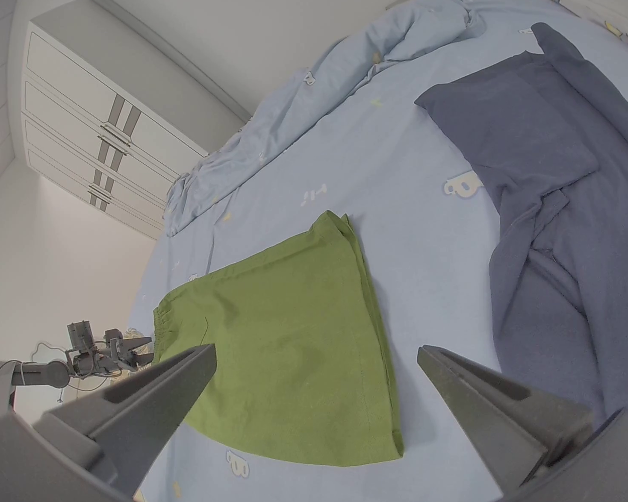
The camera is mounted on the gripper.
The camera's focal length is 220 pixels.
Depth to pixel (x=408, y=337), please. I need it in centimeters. 17.6
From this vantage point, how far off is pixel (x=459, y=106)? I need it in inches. 8.2
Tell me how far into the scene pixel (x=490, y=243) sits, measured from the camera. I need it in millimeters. 160
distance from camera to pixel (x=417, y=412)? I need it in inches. 5.6
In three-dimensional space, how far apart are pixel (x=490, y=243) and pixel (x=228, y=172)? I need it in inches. 26.6
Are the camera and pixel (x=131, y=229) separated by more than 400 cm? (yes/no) no
